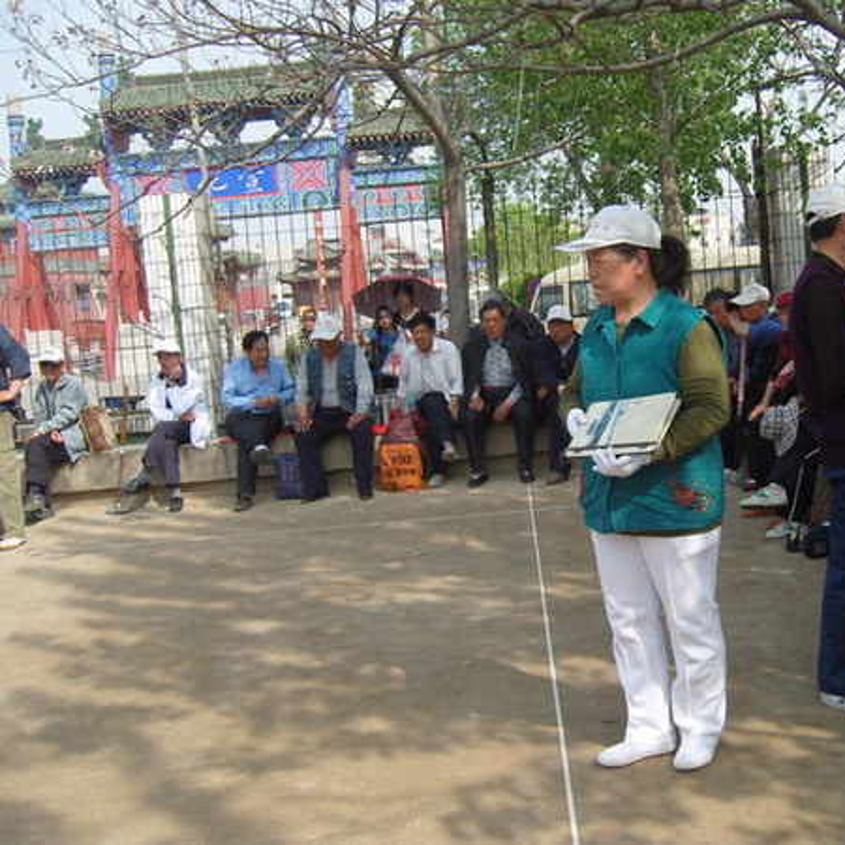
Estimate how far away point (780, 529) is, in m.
5.932
